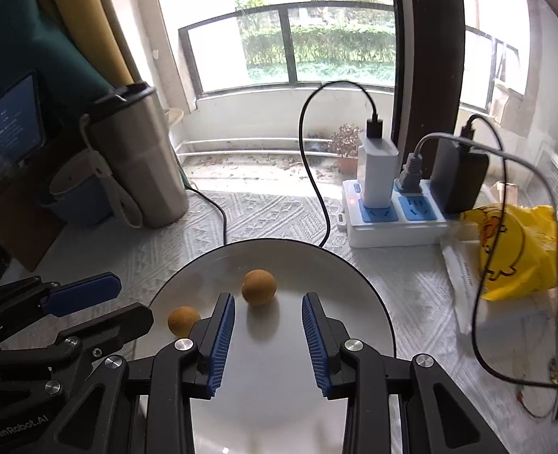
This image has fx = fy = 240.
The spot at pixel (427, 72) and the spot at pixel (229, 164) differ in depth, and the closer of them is the spot at pixel (427, 72).
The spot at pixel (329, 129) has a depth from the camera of one hundred fifty-eight centimetres.
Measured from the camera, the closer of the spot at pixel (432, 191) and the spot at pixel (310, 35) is the spot at pixel (432, 191).
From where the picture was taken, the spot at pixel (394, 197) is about twenty-two centimetres away.
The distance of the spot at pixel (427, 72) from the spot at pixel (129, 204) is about thirty-five centimetres.
